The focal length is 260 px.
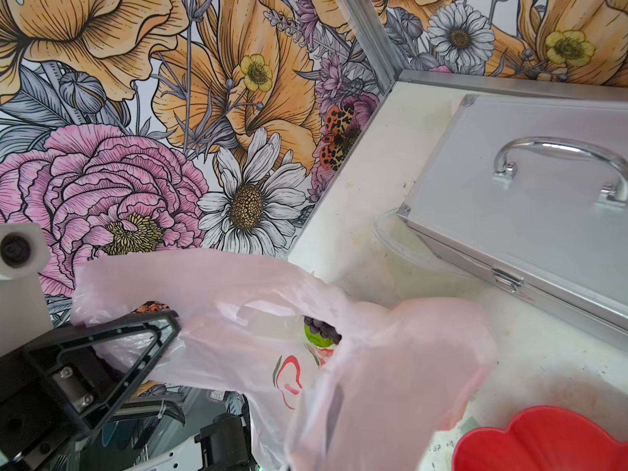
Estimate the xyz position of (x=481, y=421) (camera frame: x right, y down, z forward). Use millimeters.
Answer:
(213, 220, 315)

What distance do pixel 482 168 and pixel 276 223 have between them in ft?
1.59

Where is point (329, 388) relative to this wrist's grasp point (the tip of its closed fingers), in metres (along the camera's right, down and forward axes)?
(0.005, 0.041, 0.079)

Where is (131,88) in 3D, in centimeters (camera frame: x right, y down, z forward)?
(-27.4, -20.7, 42.2)

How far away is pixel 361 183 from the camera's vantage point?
1.889 feet

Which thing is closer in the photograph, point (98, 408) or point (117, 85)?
point (98, 408)

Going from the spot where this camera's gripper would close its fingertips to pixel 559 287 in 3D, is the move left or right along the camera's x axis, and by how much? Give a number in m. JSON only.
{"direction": "right", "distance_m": 0.190}

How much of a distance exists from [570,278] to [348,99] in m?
0.54

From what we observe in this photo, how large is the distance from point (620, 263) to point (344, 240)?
0.41 m

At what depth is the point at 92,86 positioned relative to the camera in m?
0.40

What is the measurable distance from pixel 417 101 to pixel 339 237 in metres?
0.31

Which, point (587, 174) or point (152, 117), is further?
point (152, 117)

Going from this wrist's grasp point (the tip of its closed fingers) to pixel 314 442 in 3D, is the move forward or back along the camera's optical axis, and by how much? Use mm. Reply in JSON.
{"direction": "back", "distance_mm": 28}

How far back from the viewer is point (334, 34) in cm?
53.7

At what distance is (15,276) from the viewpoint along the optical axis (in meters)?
0.17

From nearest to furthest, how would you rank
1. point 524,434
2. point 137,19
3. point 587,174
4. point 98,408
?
point 98,408, point 587,174, point 524,434, point 137,19

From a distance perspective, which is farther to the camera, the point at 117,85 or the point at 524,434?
the point at 117,85

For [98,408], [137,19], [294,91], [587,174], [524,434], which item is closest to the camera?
[98,408]

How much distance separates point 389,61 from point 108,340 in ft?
2.21

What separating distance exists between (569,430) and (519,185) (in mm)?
231

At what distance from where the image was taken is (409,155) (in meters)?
0.51

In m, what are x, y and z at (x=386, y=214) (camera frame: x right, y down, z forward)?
(0.142, -0.038, 0.509)

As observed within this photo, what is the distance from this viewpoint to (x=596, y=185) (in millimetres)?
203

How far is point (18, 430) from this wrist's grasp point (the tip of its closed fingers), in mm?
185

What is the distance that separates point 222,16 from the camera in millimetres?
439

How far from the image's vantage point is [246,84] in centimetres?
49.8

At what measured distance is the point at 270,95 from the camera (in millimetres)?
528
